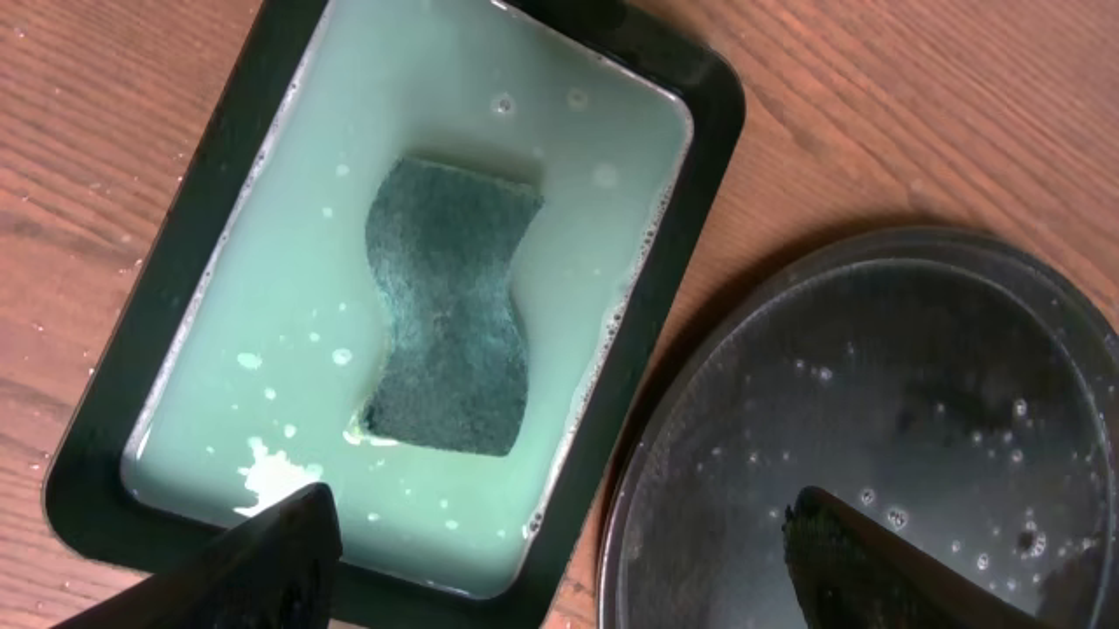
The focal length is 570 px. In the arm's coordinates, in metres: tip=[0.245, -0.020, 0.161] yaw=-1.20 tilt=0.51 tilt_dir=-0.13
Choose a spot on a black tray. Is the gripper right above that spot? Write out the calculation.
Black tray: pixel (118, 532)
Going straight down, the gripper lands at: (471, 391)
Gap right in the picture ≈ -0.129 m
Gap up in the picture ≈ -0.051 m
Picture right, in the arm's axes = (cos(yaw), sin(yaw)) = (cos(-1.20), sin(-1.20)) = (0.362, -0.932)
Picture up, in the arm's axes = (-sin(yaw), cos(yaw)) = (0.932, 0.362)
Move = gap right * picture right + gap up * picture up = -0.129 * (0.362, -0.932) + (-0.051) * (0.932, 0.362) = (-0.094, 0.102) m
Goal = tip + move = (0.245, -0.020) + (-0.094, 0.102) = (0.151, 0.082) m
Distance to move = sqrt((-0.094)^2 + 0.102^2) = 0.139 m
Lined up (within 0.02 m)? 0.139 >= 0.02, so no
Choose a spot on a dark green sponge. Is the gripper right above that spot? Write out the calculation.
Dark green sponge: pixel (451, 215)
Going straight down, the gripper lands at: (471, 391)
Gap right in the picture ≈ -0.009 m
Gap up in the picture ≈ 0.071 m
Picture right, in the arm's axes = (cos(yaw), sin(yaw)) = (cos(-1.20), sin(-1.20)) = (0.362, -0.932)
Picture up, in the arm's axes = (-sin(yaw), cos(yaw)) = (0.932, 0.362)
Move = gap right * picture right + gap up * picture up = -0.009 * (0.362, -0.932) + 0.071 * (0.932, 0.362) = (0.063, 0.034) m
Goal = tip + move = (0.245, -0.020) + (0.063, 0.034) = (0.308, 0.014) m
Distance to move = sqrt(0.063^2 + 0.034^2) = 0.072 m
Lined up (within 0.02 m)? 0.072 >= 0.02, so no
